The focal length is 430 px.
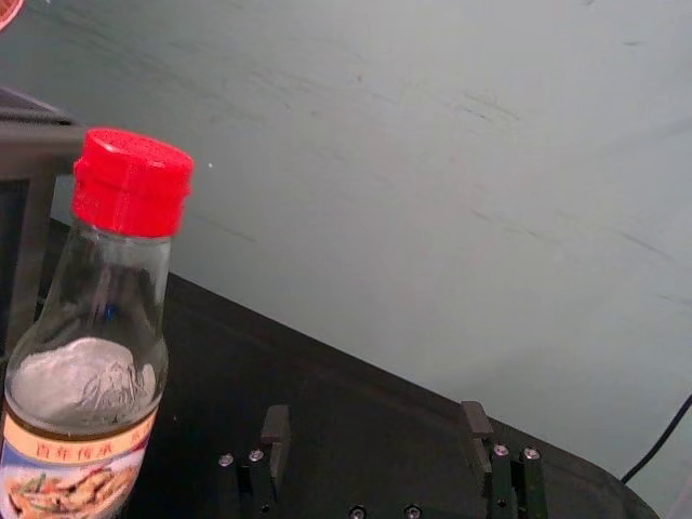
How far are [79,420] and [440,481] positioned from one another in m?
0.245

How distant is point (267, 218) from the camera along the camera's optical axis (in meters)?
0.699

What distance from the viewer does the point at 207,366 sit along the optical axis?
1.011ft

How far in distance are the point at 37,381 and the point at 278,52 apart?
0.598 metres

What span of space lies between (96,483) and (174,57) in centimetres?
66.2

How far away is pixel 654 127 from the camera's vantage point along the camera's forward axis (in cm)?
56.5

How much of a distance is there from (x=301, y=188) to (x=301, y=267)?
0.131 meters

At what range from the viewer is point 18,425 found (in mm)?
135

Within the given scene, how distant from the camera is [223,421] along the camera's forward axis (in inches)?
10.58

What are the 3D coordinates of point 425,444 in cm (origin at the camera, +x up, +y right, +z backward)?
(-14.1, 6.1, -32.5)

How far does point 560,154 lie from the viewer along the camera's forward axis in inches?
23.42

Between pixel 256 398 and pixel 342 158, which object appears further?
pixel 342 158

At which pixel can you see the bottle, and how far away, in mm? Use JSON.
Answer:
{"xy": [92, 325], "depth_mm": 139}

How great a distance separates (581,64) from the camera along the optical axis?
1.837ft

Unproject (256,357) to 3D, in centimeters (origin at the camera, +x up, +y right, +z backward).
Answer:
(-7.8, -7.1, -34.1)

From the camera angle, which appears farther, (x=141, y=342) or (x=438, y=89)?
(x=438, y=89)

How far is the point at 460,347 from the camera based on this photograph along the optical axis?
2.309 ft

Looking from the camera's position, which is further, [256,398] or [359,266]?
[359,266]
